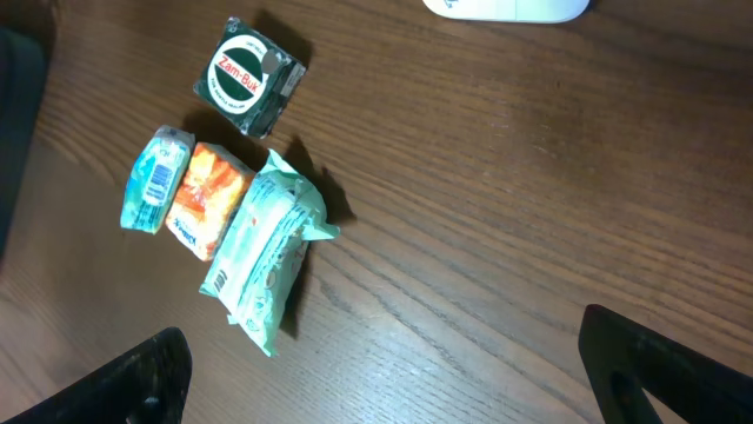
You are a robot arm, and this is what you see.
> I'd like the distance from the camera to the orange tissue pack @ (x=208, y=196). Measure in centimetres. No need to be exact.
Around 27 centimetres.
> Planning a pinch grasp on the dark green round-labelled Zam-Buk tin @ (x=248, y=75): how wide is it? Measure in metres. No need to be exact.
Close to 0.07 metres.
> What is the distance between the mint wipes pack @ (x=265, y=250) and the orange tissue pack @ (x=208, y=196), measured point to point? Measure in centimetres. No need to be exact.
~6 centimetres
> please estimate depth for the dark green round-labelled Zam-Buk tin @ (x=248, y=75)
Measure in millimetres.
268 millimetres, roughly.
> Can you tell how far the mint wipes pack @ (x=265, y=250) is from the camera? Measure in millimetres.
I'd say 247 millimetres.
